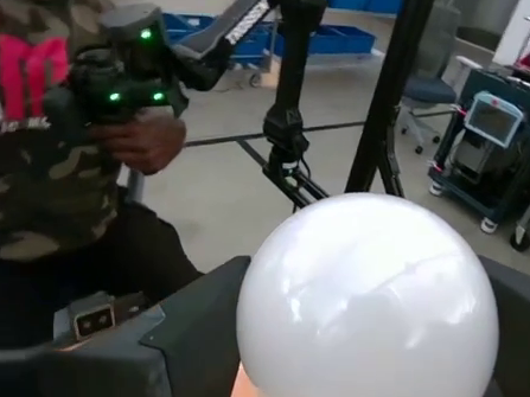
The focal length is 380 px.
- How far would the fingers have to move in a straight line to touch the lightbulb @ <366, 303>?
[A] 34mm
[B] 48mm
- [A]
